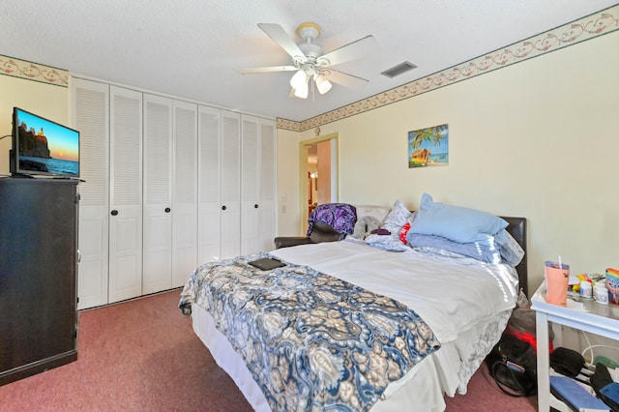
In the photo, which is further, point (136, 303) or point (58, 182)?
point (136, 303)

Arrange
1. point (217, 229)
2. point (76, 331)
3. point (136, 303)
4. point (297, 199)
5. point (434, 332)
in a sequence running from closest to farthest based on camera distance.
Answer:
1. point (434, 332)
2. point (76, 331)
3. point (136, 303)
4. point (217, 229)
5. point (297, 199)

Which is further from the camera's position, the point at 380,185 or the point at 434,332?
the point at 380,185

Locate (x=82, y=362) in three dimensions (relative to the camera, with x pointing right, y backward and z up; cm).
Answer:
(-168, -195, -116)

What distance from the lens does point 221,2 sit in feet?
5.57

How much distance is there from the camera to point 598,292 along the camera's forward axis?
1390 mm

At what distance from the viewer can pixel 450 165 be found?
2.62m

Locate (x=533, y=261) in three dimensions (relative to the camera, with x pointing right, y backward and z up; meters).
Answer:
(1.81, -2.13, -0.45)

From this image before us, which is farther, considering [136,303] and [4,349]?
[136,303]

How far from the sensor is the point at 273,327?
3.56ft

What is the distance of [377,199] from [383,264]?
5.12 ft

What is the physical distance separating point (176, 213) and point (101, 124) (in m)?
1.26

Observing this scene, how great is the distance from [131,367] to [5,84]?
2.71m

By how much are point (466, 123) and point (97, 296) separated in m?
4.23

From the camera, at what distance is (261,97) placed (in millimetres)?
3344

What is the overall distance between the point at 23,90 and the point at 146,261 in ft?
6.61

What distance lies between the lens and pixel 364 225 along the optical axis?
3131mm

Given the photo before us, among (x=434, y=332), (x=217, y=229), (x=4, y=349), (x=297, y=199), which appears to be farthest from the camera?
(x=297, y=199)

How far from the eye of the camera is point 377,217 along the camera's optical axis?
3.07 m

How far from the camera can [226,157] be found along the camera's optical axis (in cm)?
381

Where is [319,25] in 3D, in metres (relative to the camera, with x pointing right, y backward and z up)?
(0.07, -1.91, 1.31)

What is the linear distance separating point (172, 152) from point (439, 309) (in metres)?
3.39

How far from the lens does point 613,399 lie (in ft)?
4.48
